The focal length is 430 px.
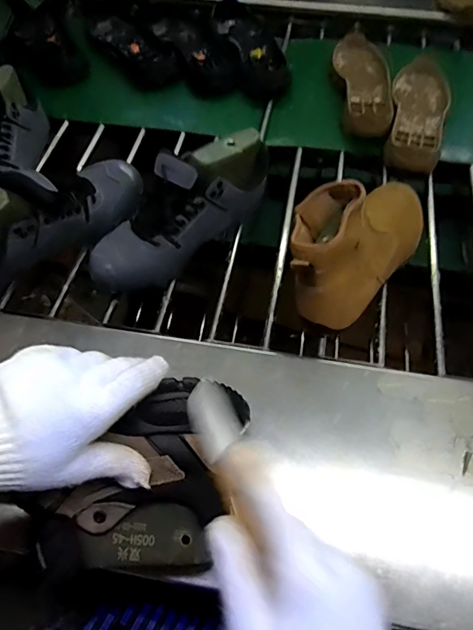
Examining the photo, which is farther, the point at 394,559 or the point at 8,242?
the point at 8,242

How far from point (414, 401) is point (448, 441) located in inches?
1.96

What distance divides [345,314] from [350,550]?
0.248m

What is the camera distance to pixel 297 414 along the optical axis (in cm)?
45.6

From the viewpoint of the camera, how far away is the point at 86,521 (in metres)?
0.353

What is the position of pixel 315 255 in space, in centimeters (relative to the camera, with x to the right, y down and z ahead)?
(8.3, -6.2, 44.9)

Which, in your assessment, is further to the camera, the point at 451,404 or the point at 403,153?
the point at 403,153

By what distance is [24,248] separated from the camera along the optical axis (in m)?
0.531

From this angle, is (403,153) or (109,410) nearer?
(109,410)

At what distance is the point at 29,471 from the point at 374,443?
0.318 metres

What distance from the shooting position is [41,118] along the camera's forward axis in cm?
69.1

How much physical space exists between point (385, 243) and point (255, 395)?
238 millimetres

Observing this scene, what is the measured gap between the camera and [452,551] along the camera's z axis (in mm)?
394

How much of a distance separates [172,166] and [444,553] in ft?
1.622

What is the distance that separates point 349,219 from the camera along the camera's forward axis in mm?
463

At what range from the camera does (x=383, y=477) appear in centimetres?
42.6

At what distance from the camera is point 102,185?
0.594m

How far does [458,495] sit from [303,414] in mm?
164

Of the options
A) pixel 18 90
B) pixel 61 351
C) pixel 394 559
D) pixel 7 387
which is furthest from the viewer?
pixel 18 90

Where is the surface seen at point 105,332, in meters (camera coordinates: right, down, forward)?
(-0.160, 0.022, 0.526)

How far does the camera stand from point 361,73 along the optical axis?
0.819m

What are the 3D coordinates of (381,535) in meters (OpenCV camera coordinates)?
(0.135, 0.205, 0.400)

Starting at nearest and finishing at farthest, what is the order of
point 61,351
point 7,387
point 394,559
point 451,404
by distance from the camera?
point 7,387, point 61,351, point 394,559, point 451,404
